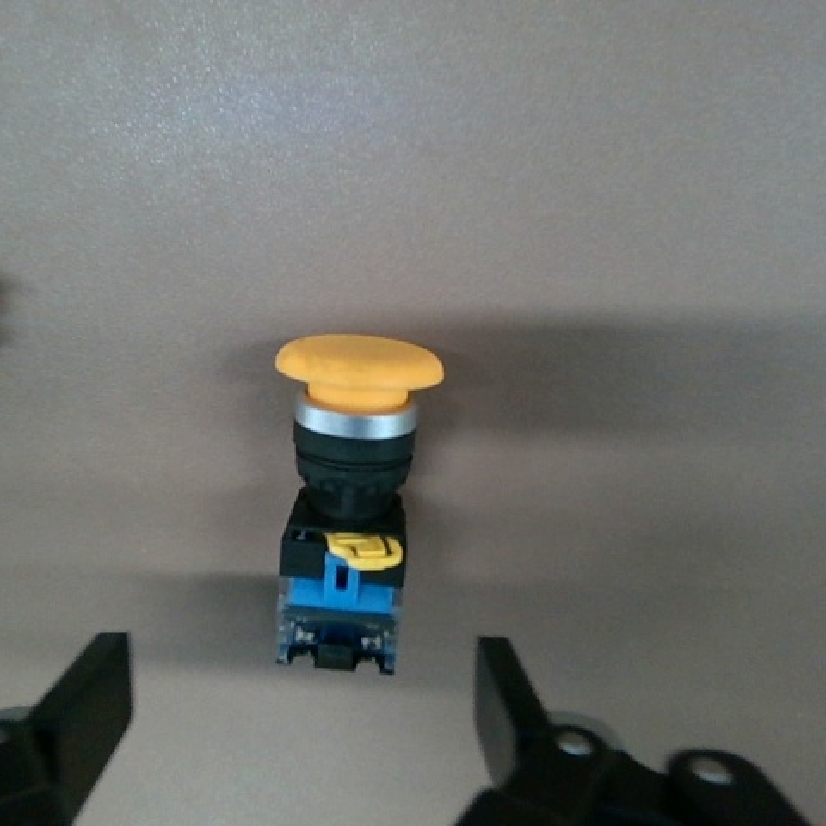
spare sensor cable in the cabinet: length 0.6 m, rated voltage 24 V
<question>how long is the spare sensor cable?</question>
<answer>The spare sensor cable is 0.6 m long.</answer>
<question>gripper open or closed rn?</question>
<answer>open</answer>
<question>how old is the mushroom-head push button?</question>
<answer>can't tell from the photo</answer>
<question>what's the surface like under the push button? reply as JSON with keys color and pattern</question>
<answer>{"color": "grey", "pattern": "plain"}</answer>
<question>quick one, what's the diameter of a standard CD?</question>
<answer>A standard CD is 120 mm in diameter.</answer>
